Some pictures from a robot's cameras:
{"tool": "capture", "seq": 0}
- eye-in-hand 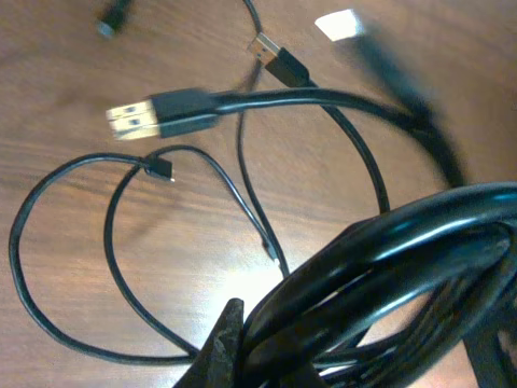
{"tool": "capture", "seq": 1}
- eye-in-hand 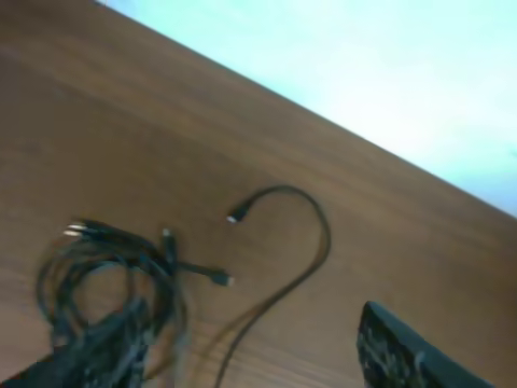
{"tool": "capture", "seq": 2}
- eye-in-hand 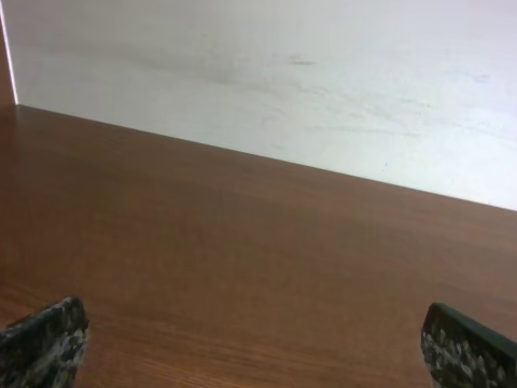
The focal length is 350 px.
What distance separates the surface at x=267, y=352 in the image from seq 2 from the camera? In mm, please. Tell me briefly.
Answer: 286 millimetres.
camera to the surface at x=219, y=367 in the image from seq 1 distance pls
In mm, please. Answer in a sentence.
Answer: It's roughly 423 millimetres from the lens.
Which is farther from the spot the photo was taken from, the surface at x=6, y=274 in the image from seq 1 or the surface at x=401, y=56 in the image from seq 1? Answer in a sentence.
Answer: The surface at x=401, y=56 in the image from seq 1 is further.
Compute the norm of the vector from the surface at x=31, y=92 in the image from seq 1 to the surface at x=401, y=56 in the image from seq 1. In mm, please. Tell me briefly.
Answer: Just about 490 millimetres.
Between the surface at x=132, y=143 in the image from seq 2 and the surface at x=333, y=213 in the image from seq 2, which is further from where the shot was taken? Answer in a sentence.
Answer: The surface at x=132, y=143 in the image from seq 2 is farther.
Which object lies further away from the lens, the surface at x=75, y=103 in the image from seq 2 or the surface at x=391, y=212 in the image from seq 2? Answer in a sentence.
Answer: The more distant is the surface at x=75, y=103 in the image from seq 2.
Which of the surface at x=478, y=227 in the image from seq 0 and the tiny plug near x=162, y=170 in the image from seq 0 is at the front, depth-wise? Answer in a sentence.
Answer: The surface at x=478, y=227 in the image from seq 0 is nearer.
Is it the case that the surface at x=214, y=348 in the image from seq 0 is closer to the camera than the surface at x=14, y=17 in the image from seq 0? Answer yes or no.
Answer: Yes
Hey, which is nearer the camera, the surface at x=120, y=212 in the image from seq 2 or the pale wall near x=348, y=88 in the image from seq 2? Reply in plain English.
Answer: The surface at x=120, y=212 in the image from seq 2, by the look of it.
